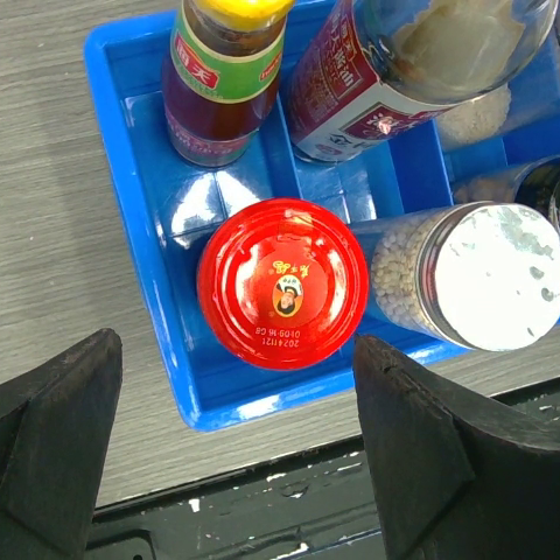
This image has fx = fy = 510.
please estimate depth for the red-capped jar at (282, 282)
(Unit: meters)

Maybe 0.190 meters.

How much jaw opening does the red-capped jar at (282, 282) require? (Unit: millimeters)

My estimate is 65 millimeters.

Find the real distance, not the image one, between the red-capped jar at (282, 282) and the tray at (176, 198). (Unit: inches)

About 5.9 inches.

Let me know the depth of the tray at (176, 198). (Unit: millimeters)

Roughly 318 millimeters.

